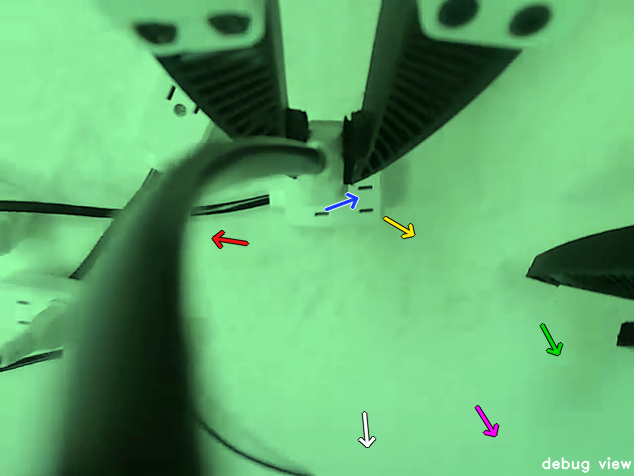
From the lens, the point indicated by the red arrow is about 0.239 m away.
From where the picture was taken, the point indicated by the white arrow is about 0.310 m away.
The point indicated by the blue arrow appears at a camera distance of 0.233 m.
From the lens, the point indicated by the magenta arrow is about 0.311 m away.
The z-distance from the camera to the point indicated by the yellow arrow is 0.244 m.
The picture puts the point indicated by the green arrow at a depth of 0.283 m.
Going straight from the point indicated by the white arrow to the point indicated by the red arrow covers 0.184 m.
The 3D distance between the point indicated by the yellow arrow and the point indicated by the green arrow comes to 0.131 m.
